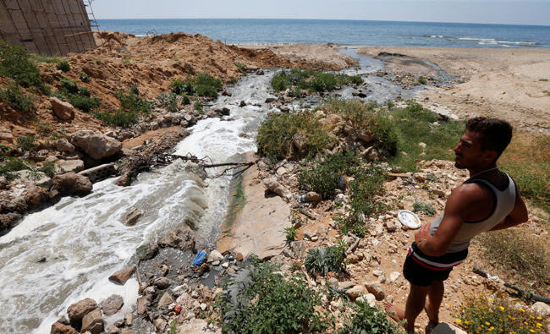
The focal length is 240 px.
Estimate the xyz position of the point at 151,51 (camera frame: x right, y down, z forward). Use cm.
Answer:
(-1209, -1139, 2341)

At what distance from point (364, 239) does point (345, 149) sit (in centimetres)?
386

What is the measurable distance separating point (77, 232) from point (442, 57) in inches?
1663

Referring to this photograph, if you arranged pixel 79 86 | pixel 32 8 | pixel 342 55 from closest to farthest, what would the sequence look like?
pixel 79 86 < pixel 32 8 < pixel 342 55

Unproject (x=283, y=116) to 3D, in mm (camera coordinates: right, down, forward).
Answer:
(344, -1968, 9234)

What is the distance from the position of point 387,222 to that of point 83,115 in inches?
463

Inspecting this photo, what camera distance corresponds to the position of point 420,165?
285 inches

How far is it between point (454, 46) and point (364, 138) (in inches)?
2112

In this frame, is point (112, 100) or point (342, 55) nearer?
point (112, 100)

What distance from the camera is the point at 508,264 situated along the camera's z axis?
3730 mm

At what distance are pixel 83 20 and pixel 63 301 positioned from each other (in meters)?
28.8

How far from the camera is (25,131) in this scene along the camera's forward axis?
7938 millimetres

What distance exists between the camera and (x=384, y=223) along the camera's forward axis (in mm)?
4773

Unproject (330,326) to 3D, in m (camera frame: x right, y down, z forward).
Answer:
(0.70, 2.01, 2.99)

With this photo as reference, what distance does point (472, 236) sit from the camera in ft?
6.47

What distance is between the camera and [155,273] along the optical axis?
15.3 feet

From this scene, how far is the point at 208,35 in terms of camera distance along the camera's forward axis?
208 feet

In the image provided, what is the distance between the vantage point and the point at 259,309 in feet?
10.0

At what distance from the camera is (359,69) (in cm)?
2644

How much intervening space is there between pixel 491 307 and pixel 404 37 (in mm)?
75159

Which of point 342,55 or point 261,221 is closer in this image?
point 261,221

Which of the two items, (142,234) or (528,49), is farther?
(528,49)

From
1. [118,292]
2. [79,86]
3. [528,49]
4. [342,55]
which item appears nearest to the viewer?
[118,292]
